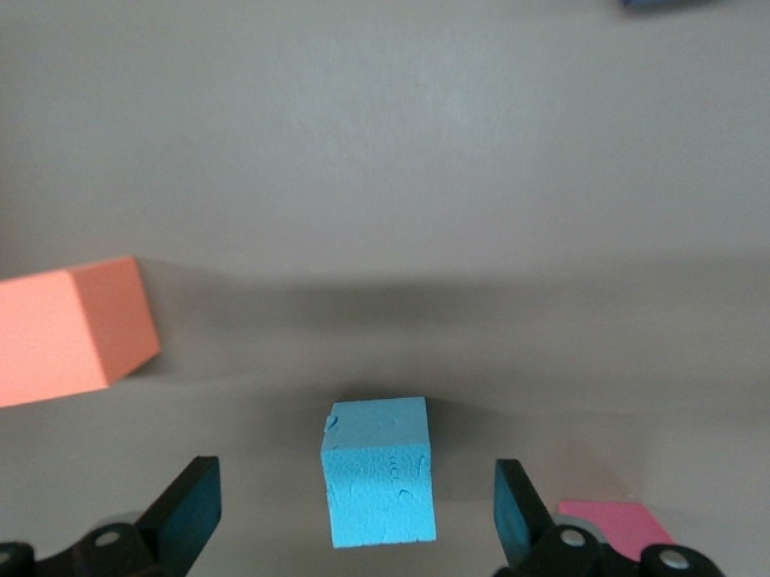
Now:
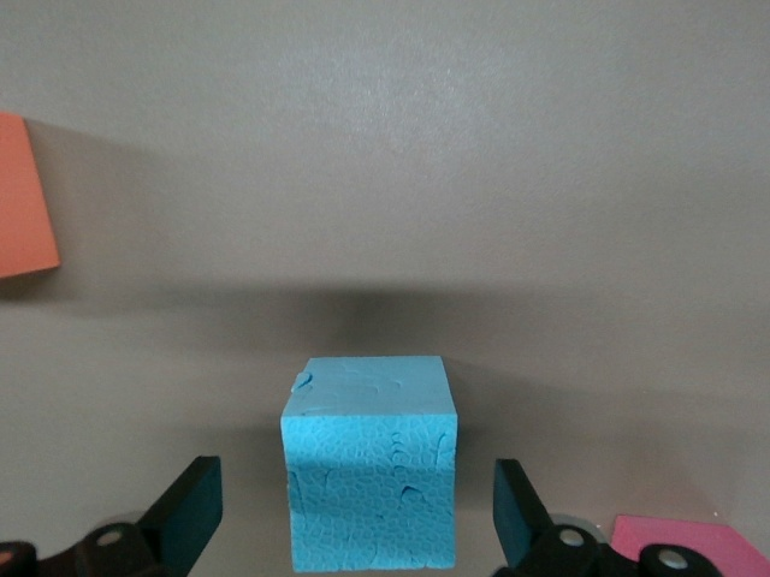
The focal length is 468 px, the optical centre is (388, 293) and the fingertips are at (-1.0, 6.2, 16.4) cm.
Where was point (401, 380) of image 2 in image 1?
[396, 418]
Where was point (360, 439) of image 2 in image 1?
[370, 462]
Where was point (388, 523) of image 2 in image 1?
[391, 513]
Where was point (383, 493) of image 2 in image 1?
[387, 494]
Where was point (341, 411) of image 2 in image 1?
[357, 445]
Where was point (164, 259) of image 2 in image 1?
[230, 341]
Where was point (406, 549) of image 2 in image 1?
[404, 529]
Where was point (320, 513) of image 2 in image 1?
[348, 509]
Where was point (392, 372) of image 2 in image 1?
[390, 411]
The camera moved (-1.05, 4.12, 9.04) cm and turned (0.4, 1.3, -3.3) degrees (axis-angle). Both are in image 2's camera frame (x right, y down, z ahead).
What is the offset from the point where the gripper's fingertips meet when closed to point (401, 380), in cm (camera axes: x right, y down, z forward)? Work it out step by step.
Match in image 1: (396, 418)
Lens distortion: small
With the camera's turn undone = (396, 418) rotated by (-0.4, -1.3, 3.3) degrees = (378, 421)
Disparity in y = 421 − 380 = 41 px
Pixels from centre = 421 − 293 = 128 px
Depth = (focal length × move down − pixels from centre × move ahead) / disparity = (468 × 4.12 − 128 × 9.04) / 41 = (1928.16 − 1157.12) / 41 = 771.04 / 41 = 18.8 cm
Right of the camera = (x − centre x) × depth / focal length = (401 − 388) × 18.8 / 468 = 0.5 cm
Down from the camera = (y − centre y) × depth / focal length = (380 − 293) × 18.8 / 468 = 3.5 cm
Offset = (right, down, depth) − fingertips = (0.5, 3.5, 18.8) − (-1.0, 6.2, 16.4) = (1.5, -2.7, 2.4) cm
Would closing now pinch that exact spot? no
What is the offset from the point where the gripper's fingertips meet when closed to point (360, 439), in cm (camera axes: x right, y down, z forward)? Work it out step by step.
Match in image 1: (370, 462)
Lens distortion: small
With the camera's turn undone = (370, 462) rotated by (-0.4, -1.3, 3.3) degrees = (349, 464)
Disparity in y = 464 − 439 = 25 px
Pixels from centre = 464 − 293 = 171 px
Depth = (focal length × move down − pixels from centre × move ahead) / disparity = (468 × 4.12 − 171 × 9.04) / 25 = (1928.16 − 1545.84) / 25 = 382.32 / 25 = 15.3 cm
Right of the camera = (x − centre x) × depth / focal length = (360 − 388) × 15.3 / 468 = -0.9 cm
Down from the camera = (y − centre y) × depth / focal length = (439 − 293) × 15.3 / 468 = 4.8 cm
Offset = (right, down, depth) − fingertips = (-0.9, 4.8, 15.3) − (-1.0, 6.2, 16.4) = (0.1, -1.4, -1.1) cm
Would closing now pinch that exact spot? maybe
